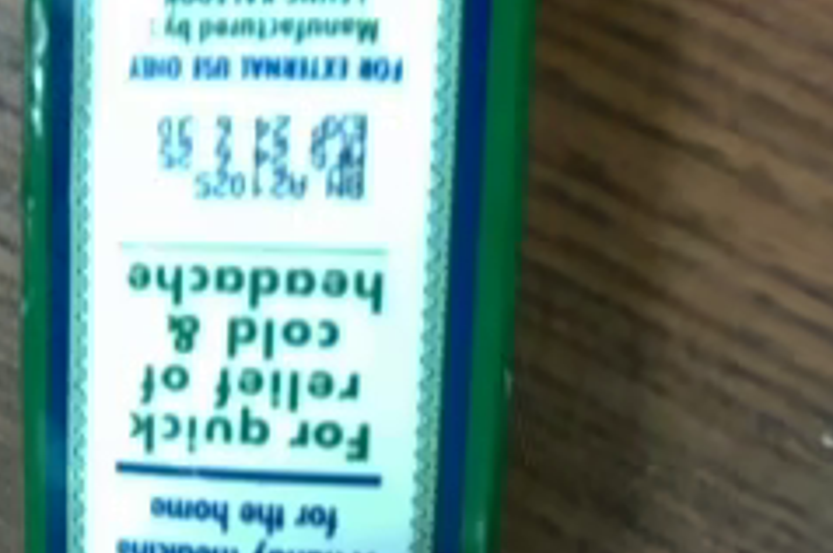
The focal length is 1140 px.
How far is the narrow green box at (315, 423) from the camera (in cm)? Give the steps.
True span ≈ 2.8 cm
Edge pixels: (29, 423), (502, 423)
Apparent span = 502 - 29 = 473 px
Depth = focal length · true span / apparent span = 1140 · 2.8 / 473 = 6.7 cm
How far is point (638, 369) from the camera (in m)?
0.094
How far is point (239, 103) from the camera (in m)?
0.065
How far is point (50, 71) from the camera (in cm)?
6.6
